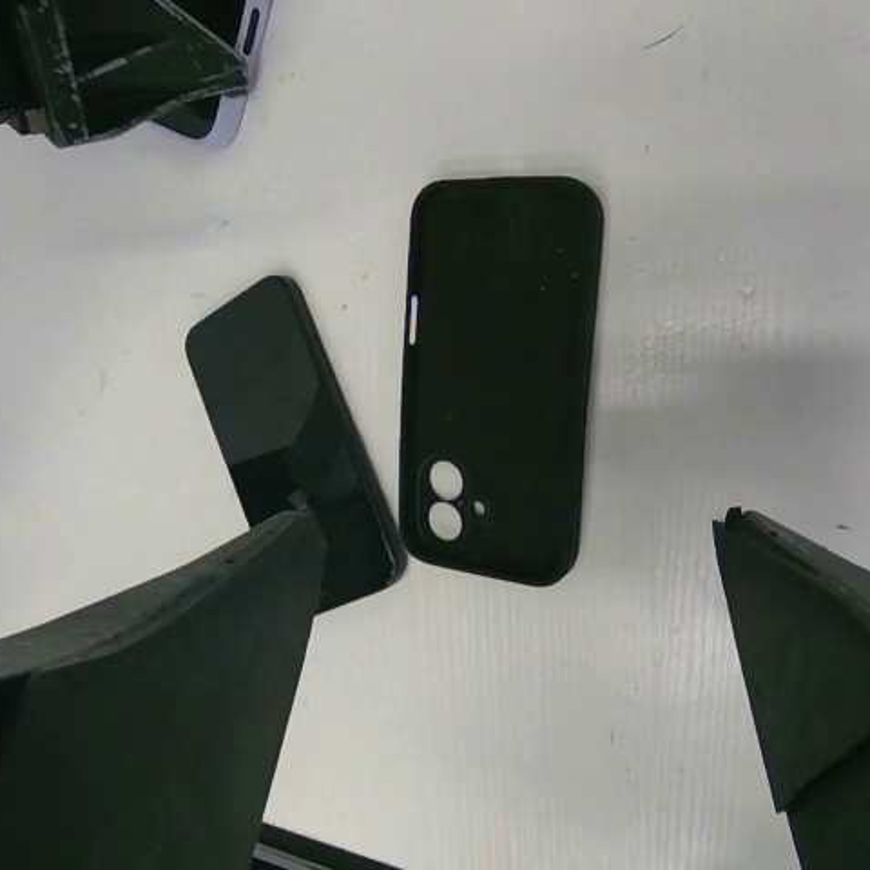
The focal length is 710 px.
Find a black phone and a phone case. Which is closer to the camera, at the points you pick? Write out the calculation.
Black phone: pixel (276, 406), depth ≈ 31.5 cm
Phone case: pixel (506, 249), depth ≈ 26.3 cm
Depths: 26.3 < 31.5
Closer: phone case
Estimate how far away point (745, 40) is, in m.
0.226
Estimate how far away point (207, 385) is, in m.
0.331
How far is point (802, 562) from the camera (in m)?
0.109
